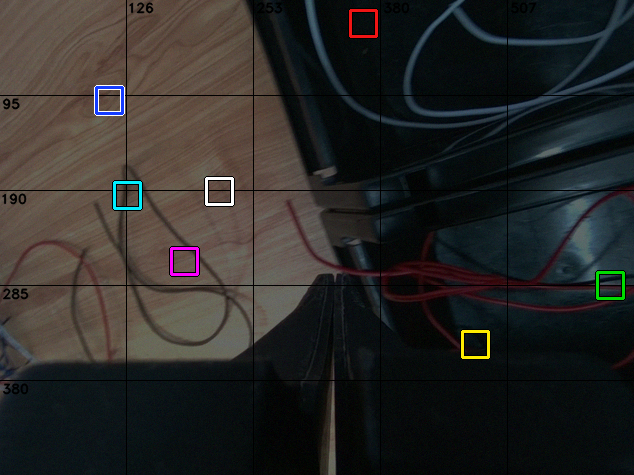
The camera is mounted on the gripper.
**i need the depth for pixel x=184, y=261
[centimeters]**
Estimated at 26.9 cm.

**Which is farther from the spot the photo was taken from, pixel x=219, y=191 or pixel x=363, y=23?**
Pixel x=219, y=191, by depth.

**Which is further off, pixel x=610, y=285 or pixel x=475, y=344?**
pixel x=475, y=344

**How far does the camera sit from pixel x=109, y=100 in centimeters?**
It's 25.5 cm away.

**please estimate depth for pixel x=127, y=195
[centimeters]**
It's about 27.1 cm away.

